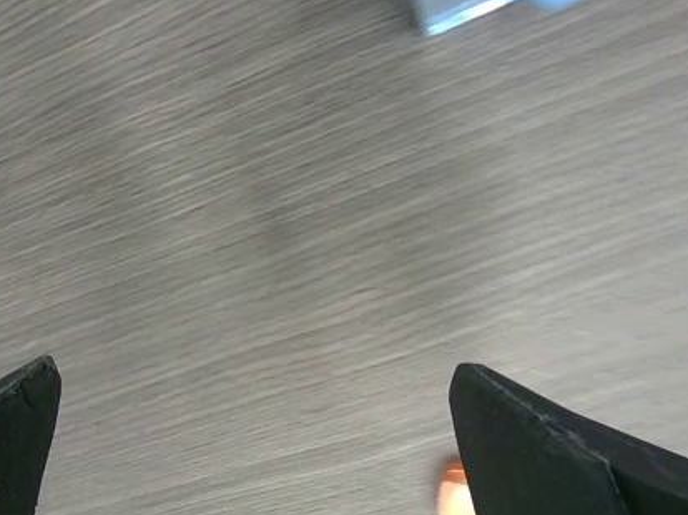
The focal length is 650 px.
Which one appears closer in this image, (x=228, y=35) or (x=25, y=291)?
(x=228, y=35)

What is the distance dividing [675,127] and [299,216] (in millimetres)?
128

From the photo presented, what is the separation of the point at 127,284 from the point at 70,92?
0.078 meters

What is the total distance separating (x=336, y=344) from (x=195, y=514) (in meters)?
0.097

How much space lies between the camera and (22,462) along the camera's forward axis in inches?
4.57

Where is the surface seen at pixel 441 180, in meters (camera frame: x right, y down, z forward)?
(0.034, -0.027, 0.236)

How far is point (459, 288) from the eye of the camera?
241 millimetres

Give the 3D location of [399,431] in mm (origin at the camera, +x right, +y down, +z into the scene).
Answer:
(21, 67, 251)

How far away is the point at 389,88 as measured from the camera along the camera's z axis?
0.233 metres

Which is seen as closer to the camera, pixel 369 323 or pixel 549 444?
pixel 549 444

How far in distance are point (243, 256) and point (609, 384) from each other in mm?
140

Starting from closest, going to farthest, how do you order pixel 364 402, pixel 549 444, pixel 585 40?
1. pixel 549 444
2. pixel 585 40
3. pixel 364 402

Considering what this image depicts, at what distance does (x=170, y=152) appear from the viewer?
9.60 inches

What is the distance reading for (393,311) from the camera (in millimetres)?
244

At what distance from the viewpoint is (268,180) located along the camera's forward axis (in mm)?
242

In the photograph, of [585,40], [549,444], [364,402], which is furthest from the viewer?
[364,402]

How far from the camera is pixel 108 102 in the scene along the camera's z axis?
0.799 ft

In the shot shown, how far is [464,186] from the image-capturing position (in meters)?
0.235

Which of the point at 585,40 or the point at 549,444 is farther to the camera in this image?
the point at 585,40

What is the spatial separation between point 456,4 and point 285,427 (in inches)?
6.40

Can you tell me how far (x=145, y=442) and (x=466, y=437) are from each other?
6.64 inches

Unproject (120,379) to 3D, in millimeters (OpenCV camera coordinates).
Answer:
(-92, 50, 260)

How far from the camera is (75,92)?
244 millimetres
